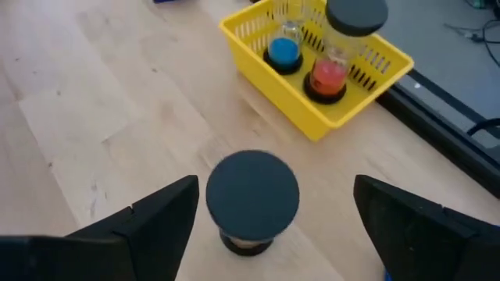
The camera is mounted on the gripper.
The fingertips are eleven centimetres off the table.
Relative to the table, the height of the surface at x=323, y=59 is four centimetres.
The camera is twenty-two centimetres above the table.
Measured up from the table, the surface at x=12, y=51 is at zero centimetres.
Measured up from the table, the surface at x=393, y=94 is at two centimetres.
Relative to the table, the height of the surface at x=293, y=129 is zero centimetres.
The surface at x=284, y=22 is six centimetres above the table.
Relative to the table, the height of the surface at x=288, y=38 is four centimetres.
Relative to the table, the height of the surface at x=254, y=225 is ten centimetres.
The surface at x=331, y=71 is four centimetres above the table.
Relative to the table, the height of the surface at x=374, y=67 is four centimetres.
